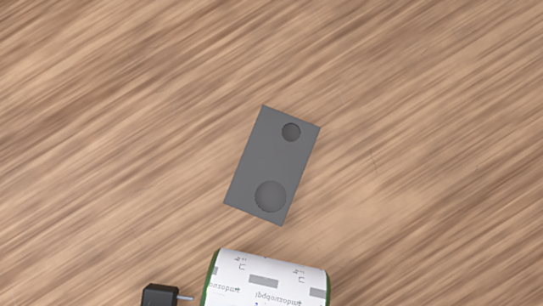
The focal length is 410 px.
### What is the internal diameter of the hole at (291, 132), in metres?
0.020 m.

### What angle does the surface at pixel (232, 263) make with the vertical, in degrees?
35°.

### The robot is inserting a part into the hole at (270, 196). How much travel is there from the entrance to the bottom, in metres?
0.006 m.

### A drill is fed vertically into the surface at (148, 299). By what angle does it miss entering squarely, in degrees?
2°.

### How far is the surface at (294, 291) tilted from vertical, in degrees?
57°.

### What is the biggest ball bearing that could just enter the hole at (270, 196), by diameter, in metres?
0.032 m.

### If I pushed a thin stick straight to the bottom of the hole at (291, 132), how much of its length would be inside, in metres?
0.009 m.

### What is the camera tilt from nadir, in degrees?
3°.

